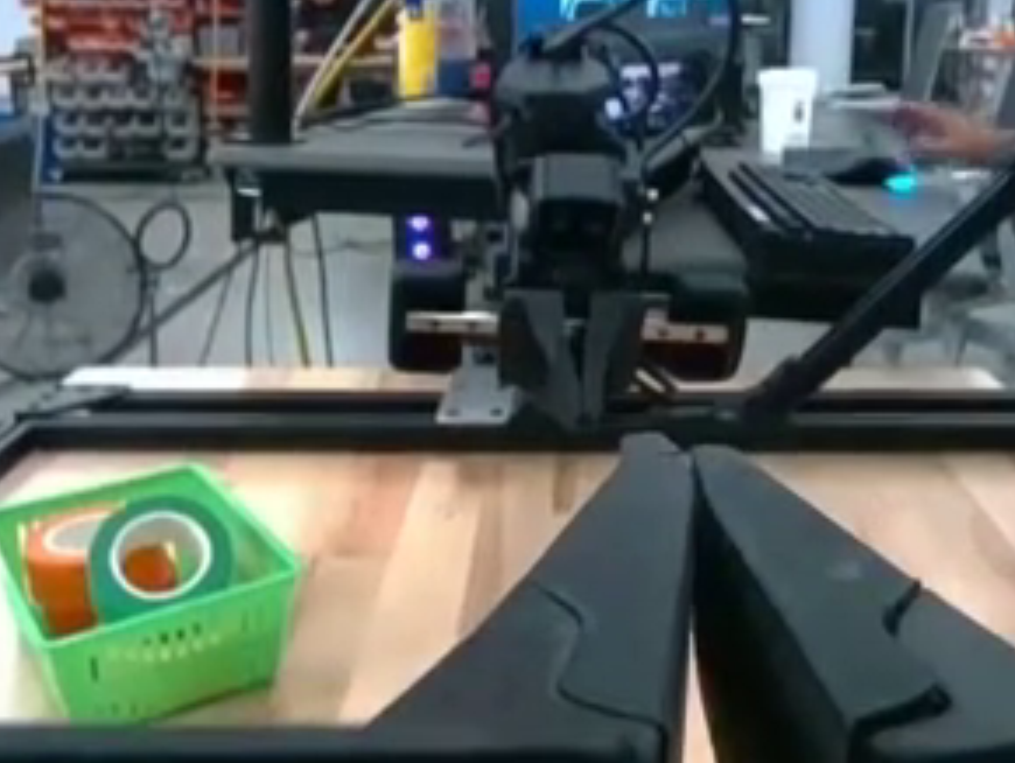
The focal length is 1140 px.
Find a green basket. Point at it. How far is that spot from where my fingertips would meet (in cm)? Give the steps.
Where the fingertips would meet: pixel (689, 494), depth ≈ 11.0 cm
Green basket: pixel (190, 652), depth ≈ 48.5 cm
Ahead = object depth − fingertip depth = 48.5 − 11.0 = 37.5 cm
Right of the fingertips ≈ -17.9 cm
Down from the fingertips ≈ 13.4 cm
Distance = √(ahead² + right² + down²) = √(37.5² + (-17.9)² + 13.4²) = 43.7 cm
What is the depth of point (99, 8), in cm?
372.6
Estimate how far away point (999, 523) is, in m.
0.656
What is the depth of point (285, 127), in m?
1.112
